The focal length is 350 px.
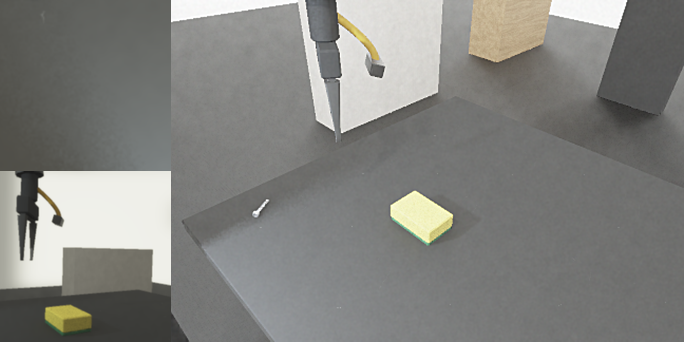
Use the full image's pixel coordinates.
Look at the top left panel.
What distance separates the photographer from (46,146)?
259mm

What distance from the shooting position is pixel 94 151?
26.4 centimetres

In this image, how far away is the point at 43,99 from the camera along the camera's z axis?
0.808 ft

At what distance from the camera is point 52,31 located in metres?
0.230
